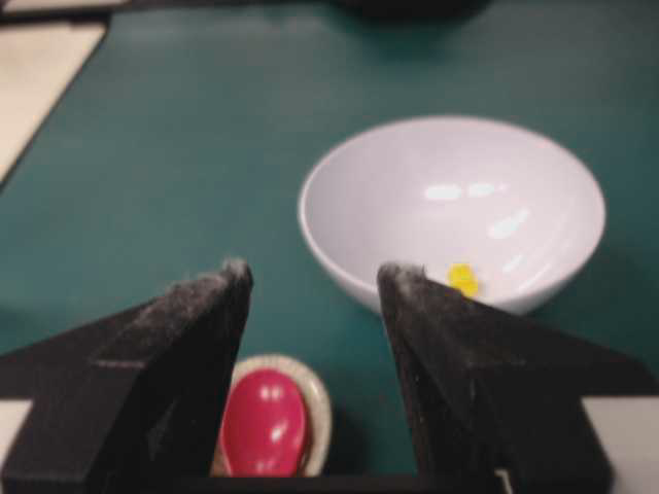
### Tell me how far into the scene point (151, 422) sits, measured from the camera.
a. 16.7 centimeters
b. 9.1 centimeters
b

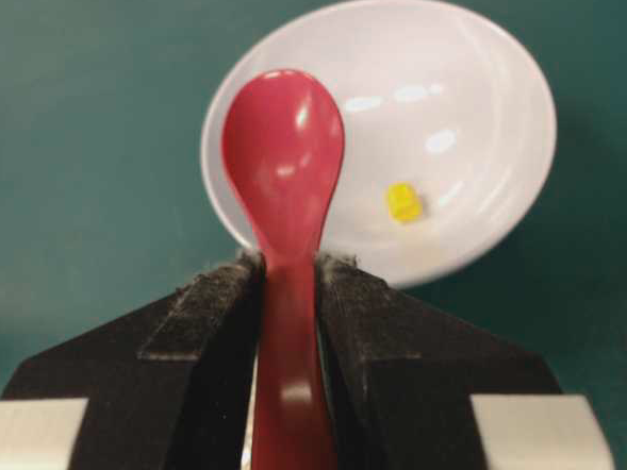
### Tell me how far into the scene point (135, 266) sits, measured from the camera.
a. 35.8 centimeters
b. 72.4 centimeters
a

